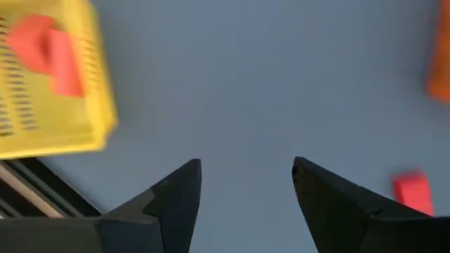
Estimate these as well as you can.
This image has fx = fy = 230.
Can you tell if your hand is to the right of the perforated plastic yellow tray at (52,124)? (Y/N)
Y
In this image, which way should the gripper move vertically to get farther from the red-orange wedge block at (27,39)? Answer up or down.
down
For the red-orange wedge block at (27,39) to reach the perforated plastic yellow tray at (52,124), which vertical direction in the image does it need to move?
down
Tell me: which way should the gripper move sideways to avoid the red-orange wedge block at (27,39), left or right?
right
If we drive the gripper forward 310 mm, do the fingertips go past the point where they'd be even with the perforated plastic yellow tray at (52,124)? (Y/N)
Y
